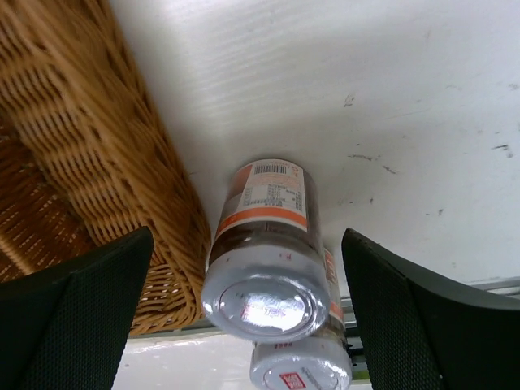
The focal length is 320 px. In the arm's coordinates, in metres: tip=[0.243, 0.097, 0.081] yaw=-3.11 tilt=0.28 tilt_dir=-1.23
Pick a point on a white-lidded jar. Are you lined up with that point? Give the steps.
White-lidded jar: pixel (266, 292)
Going straight down, the gripper lands at: (246, 235)
Offset right in the image ≈ 0.012 m
Offset up in the image ≈ -0.015 m
Image right, in the arm's axes = (cos(yaw), sin(yaw)) = (cos(-3.11), sin(-3.11)) = (-1.000, -0.032)
Image up, in the arm's axes = (-sin(yaw), cos(yaw)) = (0.032, -1.000)
Move = offset right × image right + offset up × image up = 0.012 × (-1.000, -0.032) + (-0.015) × (0.032, -1.000) = (-0.012, 0.015) m
Target = tip + move = (0.243, 0.097) + (-0.012, 0.015) = (0.231, 0.112) m
Length of the move = √((-0.012)² + 0.015²) = 0.019 m
Lined up (within 0.02 m)? 0.019 < 0.02, so yes
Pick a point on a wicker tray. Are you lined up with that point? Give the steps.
Wicker tray: pixel (75, 97)
Going straight down, the gripper lands at: (246, 235)
Offset right in the image ≈ -0.071 m
Offset up in the image ≈ 0.059 m
Image right, in the arm's axes = (cos(yaw), sin(yaw)) = (cos(-3.11), sin(-3.11)) = (-1.000, -0.032)
Image up, in the arm's axes = (-sin(yaw), cos(yaw)) = (0.032, -1.000)
Move = offset right × image right + offset up × image up = -0.071 × (-1.000, -0.032) + 0.059 × (0.032, -1.000) = (0.073, -0.057) m
Target = tip + move = (0.243, 0.097) + (0.073, -0.057) = (0.316, 0.040) m
Length of the move = √(0.073² + (-0.057)²) = 0.093 m
Lined up (within 0.02 m)? 0.093 ≥ 0.02, so no
